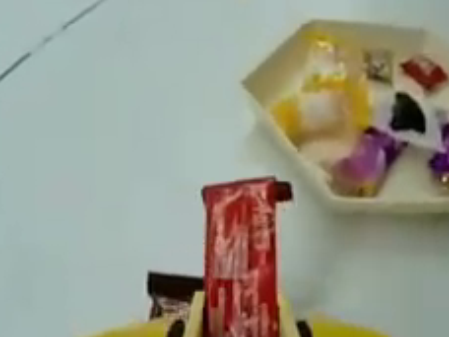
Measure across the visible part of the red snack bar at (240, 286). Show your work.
Actual span ≈ 2.5 cm
Edges: (206, 286), (277, 288)
Span in pixels = √((277 − 206)² + (288 − 286)²) = 71 px
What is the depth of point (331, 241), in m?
0.239
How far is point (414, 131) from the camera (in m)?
0.268
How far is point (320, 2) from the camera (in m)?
0.450
